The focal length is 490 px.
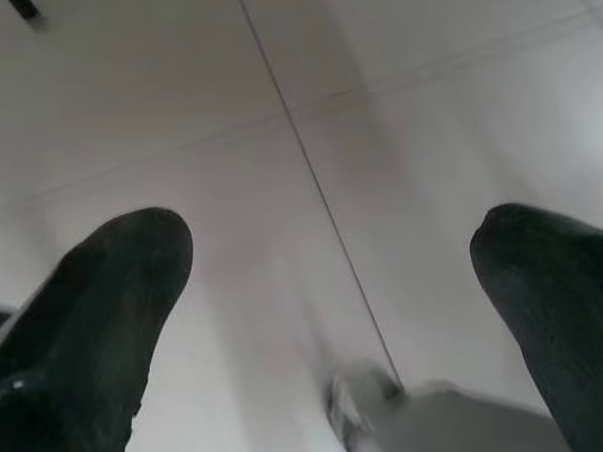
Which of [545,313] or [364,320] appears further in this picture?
[364,320]

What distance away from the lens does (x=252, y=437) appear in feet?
1.954

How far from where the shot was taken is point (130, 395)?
7.6 centimetres

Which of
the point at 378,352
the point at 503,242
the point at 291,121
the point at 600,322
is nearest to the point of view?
the point at 600,322

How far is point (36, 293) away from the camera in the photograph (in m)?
0.068

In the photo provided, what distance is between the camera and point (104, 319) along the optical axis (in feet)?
0.214

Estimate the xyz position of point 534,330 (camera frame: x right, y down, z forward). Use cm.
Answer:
(3.9, 1.7, 8.1)

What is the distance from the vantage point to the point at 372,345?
63.1 centimetres

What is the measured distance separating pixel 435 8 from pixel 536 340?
0.884 meters

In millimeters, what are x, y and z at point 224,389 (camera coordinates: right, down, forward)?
(-97, 206, 613)

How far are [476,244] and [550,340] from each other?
1.11 inches

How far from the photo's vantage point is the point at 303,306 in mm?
652

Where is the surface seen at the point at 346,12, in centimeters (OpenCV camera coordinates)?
(8.2, -38.5, 83.8)

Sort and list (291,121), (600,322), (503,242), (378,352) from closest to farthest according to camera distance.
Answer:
(600,322) → (503,242) → (378,352) → (291,121)

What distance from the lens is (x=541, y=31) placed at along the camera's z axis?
0.822 m

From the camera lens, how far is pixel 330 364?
2.046 feet

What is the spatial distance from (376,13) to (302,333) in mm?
575

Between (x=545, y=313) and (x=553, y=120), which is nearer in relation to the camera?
(x=545, y=313)

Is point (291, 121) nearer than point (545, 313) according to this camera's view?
No

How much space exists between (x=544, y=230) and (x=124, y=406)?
0.073m

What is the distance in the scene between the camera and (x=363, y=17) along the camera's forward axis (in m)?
0.835
